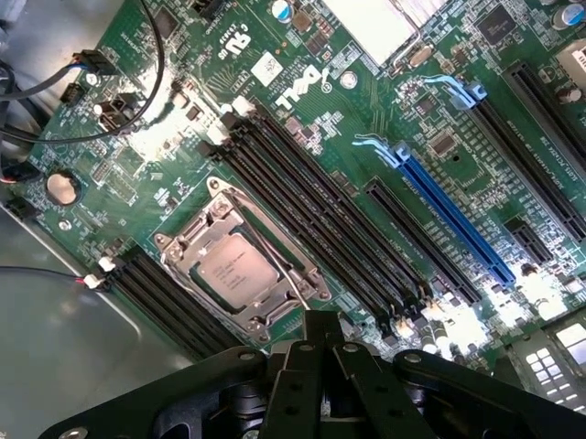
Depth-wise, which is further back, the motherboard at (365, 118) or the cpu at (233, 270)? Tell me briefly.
The farther one is the cpu.

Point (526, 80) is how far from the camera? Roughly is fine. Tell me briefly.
That's 16 centimeters.

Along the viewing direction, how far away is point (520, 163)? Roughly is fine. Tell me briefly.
It's 17 centimeters away.

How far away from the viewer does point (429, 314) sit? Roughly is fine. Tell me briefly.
The camera is 20 centimeters from point (429, 314).

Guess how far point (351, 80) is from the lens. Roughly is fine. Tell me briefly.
The depth is 18 centimeters.

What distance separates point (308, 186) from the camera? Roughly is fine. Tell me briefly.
Somewhere near 20 centimeters.

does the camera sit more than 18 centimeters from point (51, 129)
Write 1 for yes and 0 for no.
1

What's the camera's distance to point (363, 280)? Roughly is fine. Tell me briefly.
That's 21 centimeters.

